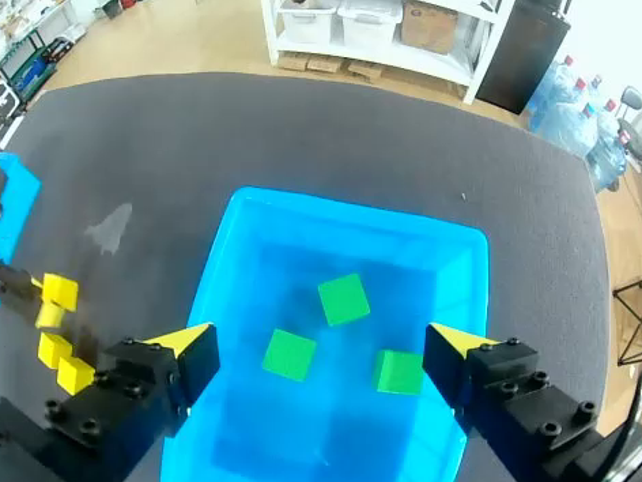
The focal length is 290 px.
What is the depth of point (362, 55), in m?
1.236
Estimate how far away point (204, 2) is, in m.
1.893
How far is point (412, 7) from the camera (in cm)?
103.9
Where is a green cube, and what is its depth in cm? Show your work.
Pixel: (344, 301)
Edge pixels: (322, 306), (364, 293)
Size in the image = √((364 − 322)² + (306 − 293)²) = 44 px
True size ≈ 2.9 cm
Distance = focal length × true size / size in the image = 290 × 2.9 / 44 = 19.1 cm
